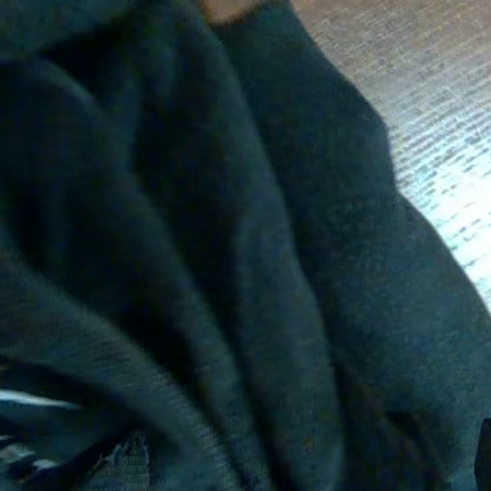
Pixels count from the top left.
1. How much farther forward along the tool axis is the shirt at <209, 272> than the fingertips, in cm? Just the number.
3.2
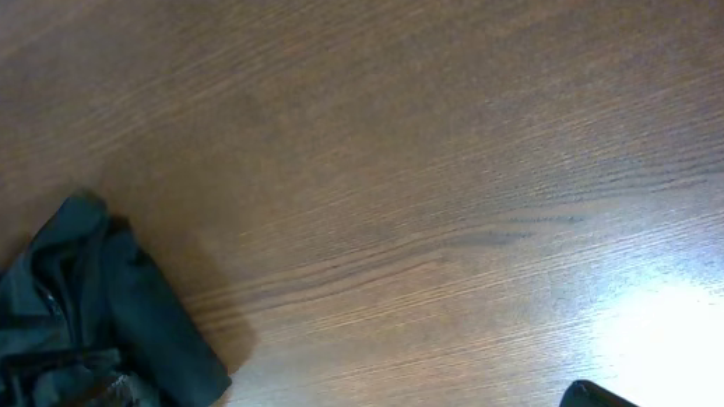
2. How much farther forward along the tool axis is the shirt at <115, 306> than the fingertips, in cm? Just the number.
23.4
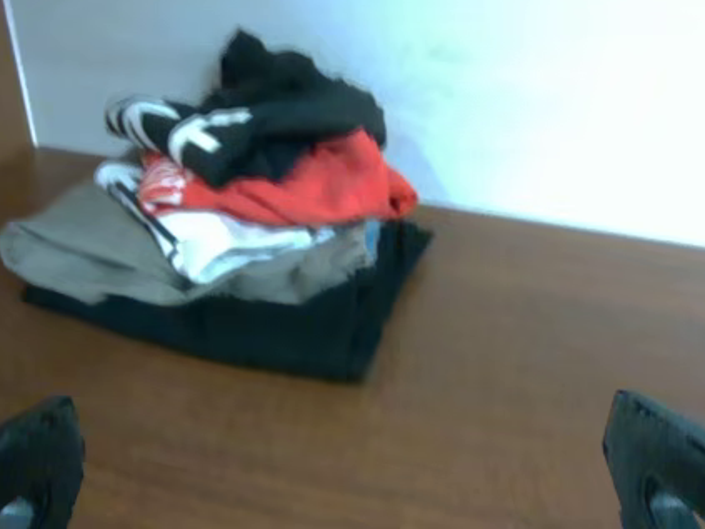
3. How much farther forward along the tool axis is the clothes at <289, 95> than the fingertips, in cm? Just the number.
40.2
